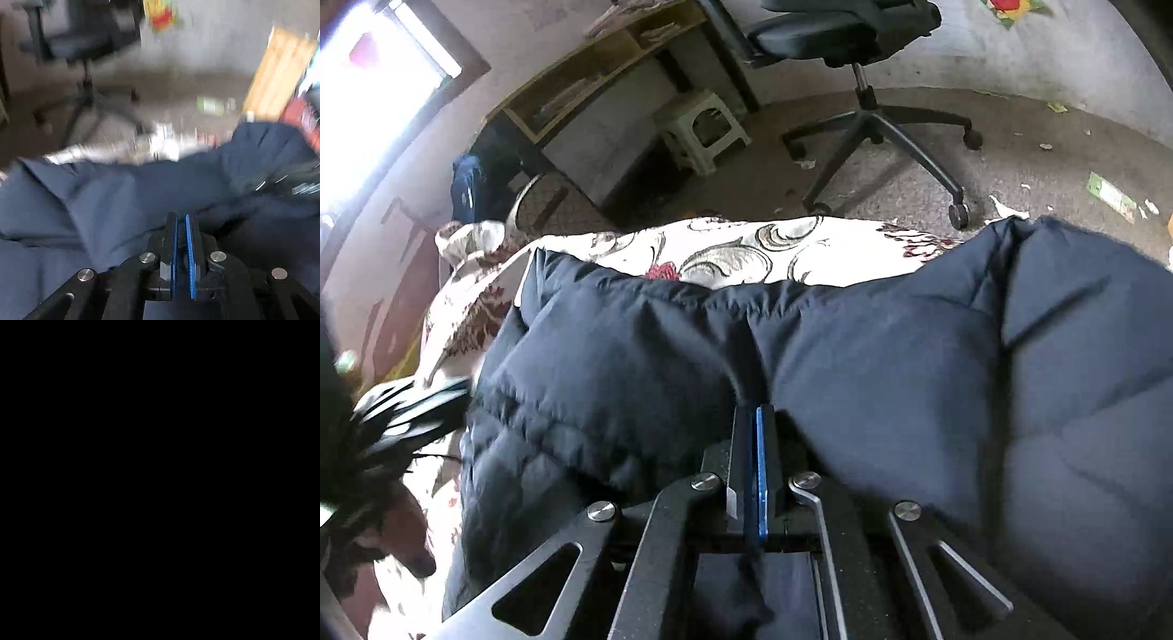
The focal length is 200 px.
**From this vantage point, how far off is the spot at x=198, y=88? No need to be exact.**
Around 5 ft

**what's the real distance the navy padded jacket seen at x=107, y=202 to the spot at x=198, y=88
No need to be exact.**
Around 5 ft

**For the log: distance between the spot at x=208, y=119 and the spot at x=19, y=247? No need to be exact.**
Around 4 ft

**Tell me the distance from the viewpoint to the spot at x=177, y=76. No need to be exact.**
Around 5 ft

